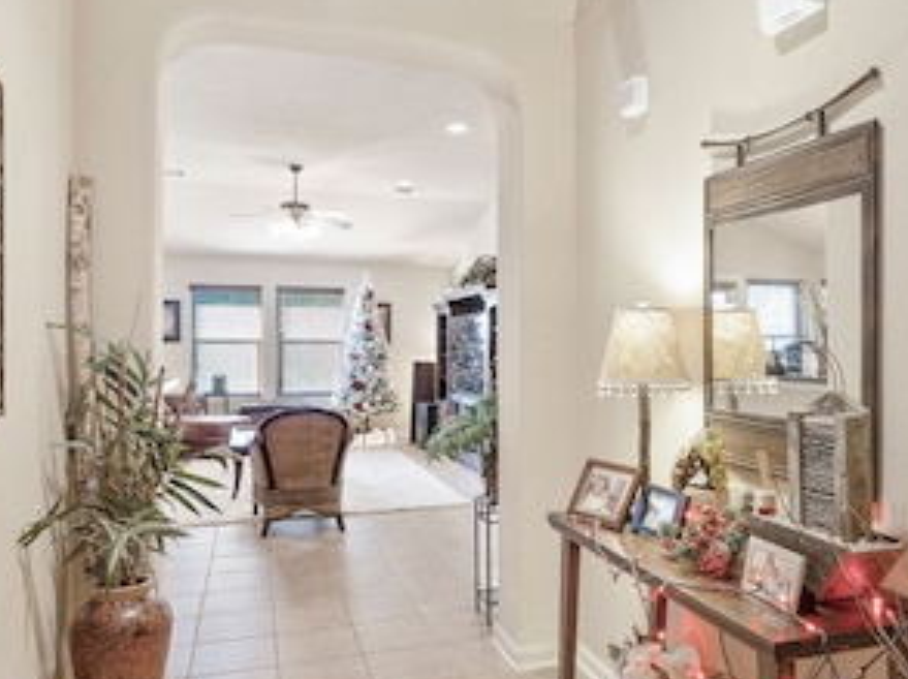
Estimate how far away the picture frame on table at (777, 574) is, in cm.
167.4
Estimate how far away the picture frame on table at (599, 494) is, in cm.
247.5
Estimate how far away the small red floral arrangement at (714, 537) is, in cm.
192.3
